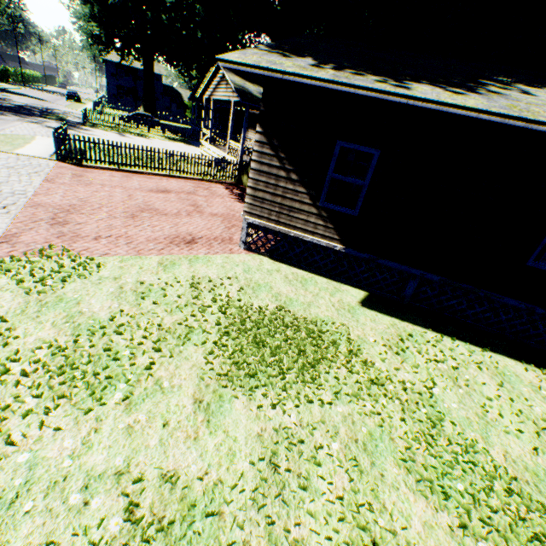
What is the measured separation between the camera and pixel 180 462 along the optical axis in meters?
3.11

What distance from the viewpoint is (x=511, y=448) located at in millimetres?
4211

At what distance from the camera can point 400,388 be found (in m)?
4.82

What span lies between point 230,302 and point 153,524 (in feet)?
12.5

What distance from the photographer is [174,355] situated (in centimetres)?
441

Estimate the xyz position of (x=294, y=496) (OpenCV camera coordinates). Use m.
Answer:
(0.24, 2.50, 3.05)

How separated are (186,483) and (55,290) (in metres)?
4.31

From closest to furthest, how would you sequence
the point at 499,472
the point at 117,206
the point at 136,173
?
the point at 499,472 → the point at 117,206 → the point at 136,173

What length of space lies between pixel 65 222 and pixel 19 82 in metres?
91.4

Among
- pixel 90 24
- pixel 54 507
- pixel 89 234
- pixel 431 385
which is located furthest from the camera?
pixel 90 24

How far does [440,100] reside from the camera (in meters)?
4.71

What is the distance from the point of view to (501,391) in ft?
17.4

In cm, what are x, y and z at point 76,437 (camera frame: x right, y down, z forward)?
(-224, 187, 310)

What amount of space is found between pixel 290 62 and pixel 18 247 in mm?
7217

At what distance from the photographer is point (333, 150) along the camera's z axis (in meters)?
6.66

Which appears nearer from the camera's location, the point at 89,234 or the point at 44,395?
the point at 44,395

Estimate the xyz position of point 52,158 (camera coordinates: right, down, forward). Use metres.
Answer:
(-10.43, -5.42, 12.91)

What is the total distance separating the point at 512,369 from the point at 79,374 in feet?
27.1

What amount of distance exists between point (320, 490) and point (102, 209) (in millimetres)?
9672

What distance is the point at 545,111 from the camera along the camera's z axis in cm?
486

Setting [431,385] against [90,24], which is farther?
[90,24]

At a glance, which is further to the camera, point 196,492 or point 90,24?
point 90,24

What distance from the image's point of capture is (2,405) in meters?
3.23
